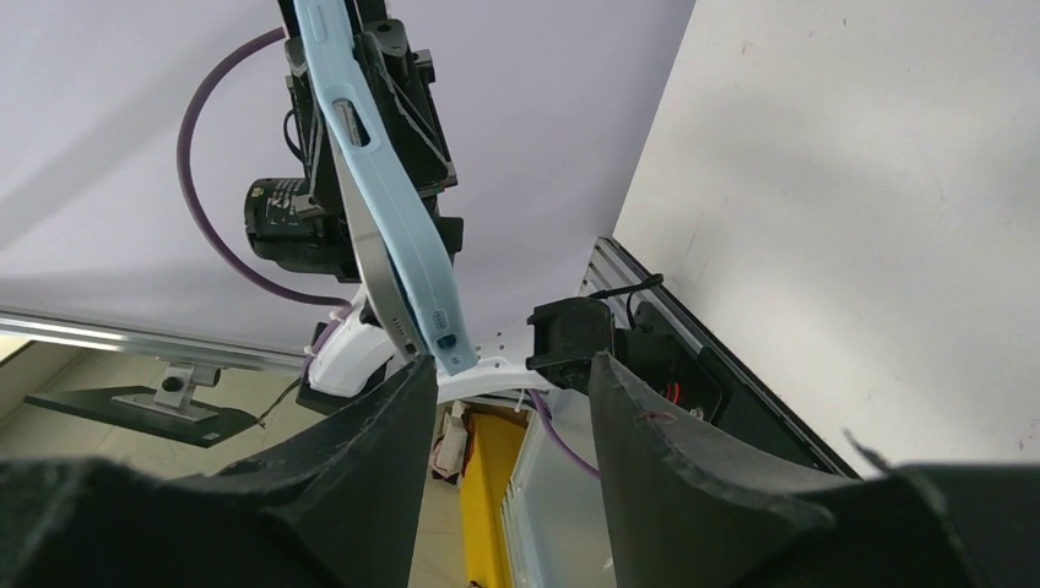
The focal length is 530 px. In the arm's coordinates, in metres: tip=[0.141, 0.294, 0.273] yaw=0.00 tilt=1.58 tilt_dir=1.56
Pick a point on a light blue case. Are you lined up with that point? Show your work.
Light blue case: pixel (402, 219)
Where the gripper would land, going straight down: (516, 361)
Offset right in the picture ≈ 0.032 m, ignoring height (the point only appears left of the landing spot because of the viewpoint)
Offset up in the picture ≈ 0.012 m
Picture right, in the arm's axes = (cos(yaw), sin(yaw)) = (cos(0.00), sin(0.00)) = (1.000, 0.000)
Picture up, in the arm's axes = (-sin(yaw), cos(yaw)) = (0.000, 1.000)
Move = offset right × picture right + offset up × picture up = 0.032 × (1.000, 0.000) + 0.012 × (0.000, 1.000) = (0.032, 0.012) m
Target = tip + move = (0.141, 0.294) + (0.032, 0.012) = (0.173, 0.306) m
Distance to move = √(0.032² + 0.012²) = 0.034 m
Lined up (within 0.02 m)? 0.034 ≥ 0.02, so no
